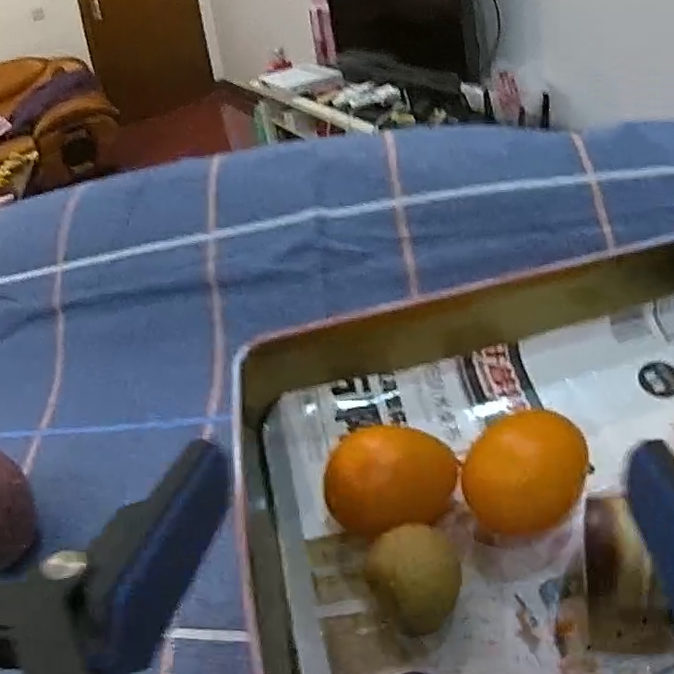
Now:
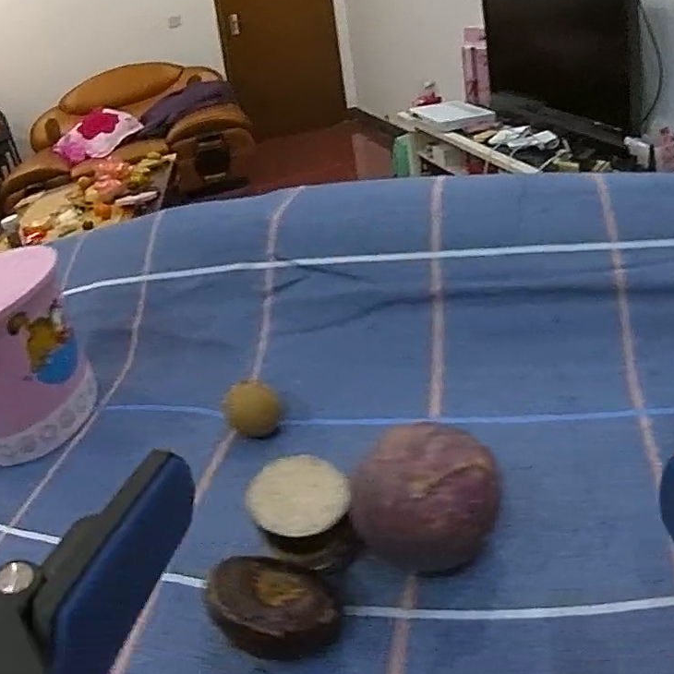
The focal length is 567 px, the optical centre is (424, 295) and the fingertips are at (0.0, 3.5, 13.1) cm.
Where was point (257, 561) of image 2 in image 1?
out of view
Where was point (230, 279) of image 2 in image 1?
out of view
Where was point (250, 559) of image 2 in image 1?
out of view
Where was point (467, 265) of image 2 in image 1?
[85, 274]
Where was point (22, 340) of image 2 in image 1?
out of view
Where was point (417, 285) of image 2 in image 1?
[45, 300]
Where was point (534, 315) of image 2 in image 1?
[135, 319]
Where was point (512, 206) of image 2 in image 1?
[126, 206]
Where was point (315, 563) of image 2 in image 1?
out of view
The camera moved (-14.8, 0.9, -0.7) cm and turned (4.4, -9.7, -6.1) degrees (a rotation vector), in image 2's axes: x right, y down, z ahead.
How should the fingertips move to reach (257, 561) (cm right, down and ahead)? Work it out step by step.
Same point in image 1: out of view, so can't triangulate
Depth by eye ≈ 15.6 cm
Right of the camera ≈ -5.2 cm
Down from the camera ≈ 8.2 cm
Offset = (right, down, depth) − fingertips = (-5.2, 8.2, 15.6) − (0.0, 3.5, 13.1) = (-5.2, 4.7, 2.5) cm
Between the fingers? no
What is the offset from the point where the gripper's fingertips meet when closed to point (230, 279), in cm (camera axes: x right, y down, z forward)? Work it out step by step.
Same point in image 1: out of view, so can't triangulate
Depth by eye ≈ 30.2 cm
Right of the camera ≈ -10.8 cm
Down from the camera ≈ -0.9 cm
Offset = (right, down, depth) − fingertips = (-10.8, -0.9, 30.2) − (0.0, 3.5, 13.1) = (-10.8, -4.4, 17.1) cm
Between the fingers? no
